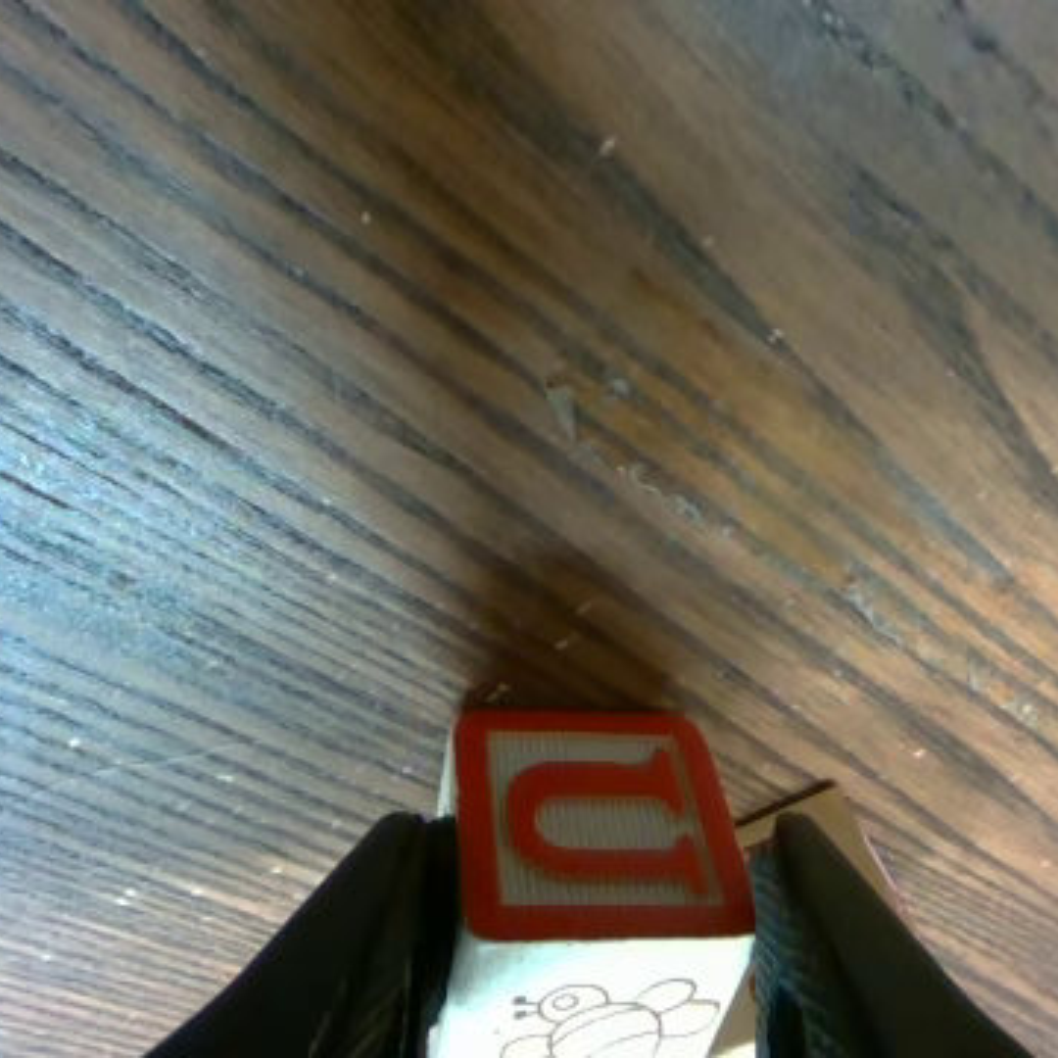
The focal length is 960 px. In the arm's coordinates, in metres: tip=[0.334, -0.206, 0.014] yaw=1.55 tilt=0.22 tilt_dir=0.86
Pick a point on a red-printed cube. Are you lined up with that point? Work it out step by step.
Red-printed cube: at (598, 839)
Going straight down, the gripper lands at: (560, 868)
Offset right in the picture ~ 0.004 m
Offset up in the picture ~ 0.004 m
Picture right, in the arm's axes = (cos(yaw), sin(yaw)) = (cos(1.55), sin(1.55)) = (0.021, 1.000)
Picture up, in the arm's axes = (-sin(yaw), cos(yaw)) = (-1.000, 0.021)
Move = offset right * picture right + offset up * picture up = 0.004 * (0.021, 1.000) + 0.004 * (-1.000, 0.021) = (-0.004, 0.004) m
Target = tip + move = (0.334, -0.206) + (-0.004, 0.004) = (0.330, -0.202) m
Length of the move = sqrt((-0.004)**2 + 0.004**2) = 0.006 m
Lined up (within 0.02 m)? 0.006 < 0.02, so yes
